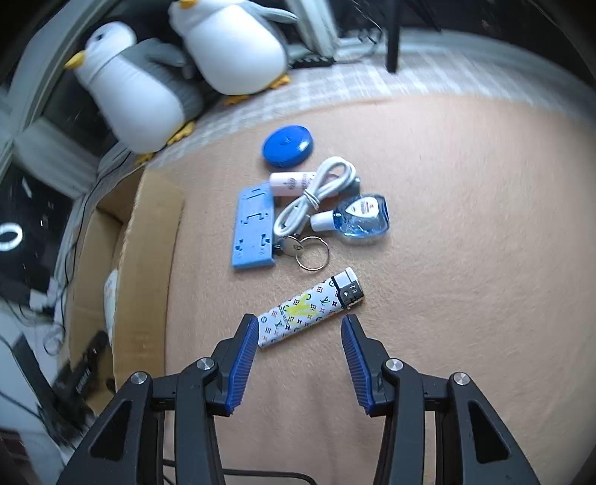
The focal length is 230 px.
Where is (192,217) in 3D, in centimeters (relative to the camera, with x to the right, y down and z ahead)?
(-11.3, -2.9, 23.1)

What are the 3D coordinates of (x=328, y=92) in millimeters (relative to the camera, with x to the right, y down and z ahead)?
(37, -185, 240)

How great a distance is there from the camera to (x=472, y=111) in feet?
0.548

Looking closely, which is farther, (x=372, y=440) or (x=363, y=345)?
(x=372, y=440)

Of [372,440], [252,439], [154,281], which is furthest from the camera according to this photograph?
[154,281]

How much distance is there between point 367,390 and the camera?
0.210 feet

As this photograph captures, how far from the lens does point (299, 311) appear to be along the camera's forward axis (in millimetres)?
147

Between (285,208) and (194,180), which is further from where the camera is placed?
(194,180)

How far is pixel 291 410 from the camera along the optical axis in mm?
133

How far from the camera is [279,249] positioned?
0.181 meters

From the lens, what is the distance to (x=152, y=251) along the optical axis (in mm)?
186

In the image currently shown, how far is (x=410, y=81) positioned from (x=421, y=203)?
0.182 m

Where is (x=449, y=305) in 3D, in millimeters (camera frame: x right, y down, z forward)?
(99, 40, 125)

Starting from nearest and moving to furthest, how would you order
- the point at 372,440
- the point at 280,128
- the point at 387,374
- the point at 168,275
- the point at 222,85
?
the point at 387,374 → the point at 372,440 → the point at 168,275 → the point at 280,128 → the point at 222,85

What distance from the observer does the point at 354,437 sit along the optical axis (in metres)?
0.112

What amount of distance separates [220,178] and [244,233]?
89 mm

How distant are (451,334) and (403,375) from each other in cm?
8.2

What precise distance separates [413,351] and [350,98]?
252mm

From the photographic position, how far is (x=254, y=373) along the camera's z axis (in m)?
0.151

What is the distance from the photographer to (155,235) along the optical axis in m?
0.192

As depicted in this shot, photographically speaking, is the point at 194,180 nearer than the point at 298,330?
No

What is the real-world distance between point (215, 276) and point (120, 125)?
0.322 metres

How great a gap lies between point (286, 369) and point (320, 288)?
63 millimetres
